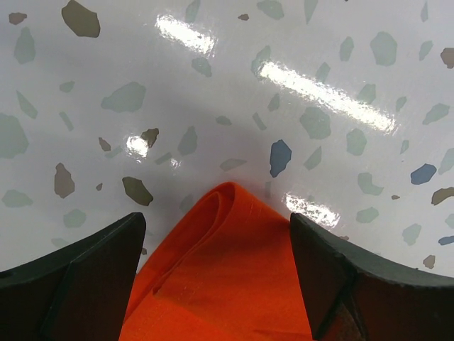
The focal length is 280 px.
gap fingertips the cloth at (220, 280) = 0.04 m.
